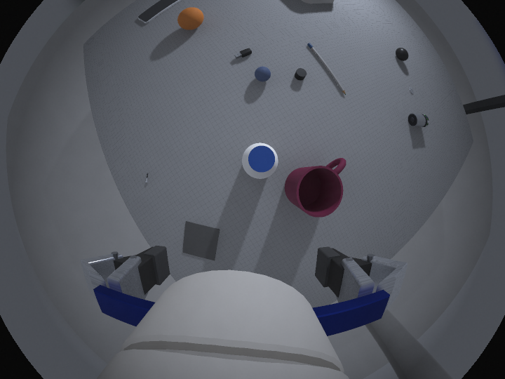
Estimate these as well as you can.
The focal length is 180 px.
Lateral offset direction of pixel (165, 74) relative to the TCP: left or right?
left
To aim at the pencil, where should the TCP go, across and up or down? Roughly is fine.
16 centimetres to the right; 29 centimetres up
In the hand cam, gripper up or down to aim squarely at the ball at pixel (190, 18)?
up
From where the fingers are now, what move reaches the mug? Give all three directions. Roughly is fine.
12 centimetres to the right; 5 centimetres up; 19 centimetres forward
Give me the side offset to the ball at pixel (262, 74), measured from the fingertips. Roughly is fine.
3 centimetres to the right
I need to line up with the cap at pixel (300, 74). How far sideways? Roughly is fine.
10 centimetres to the right
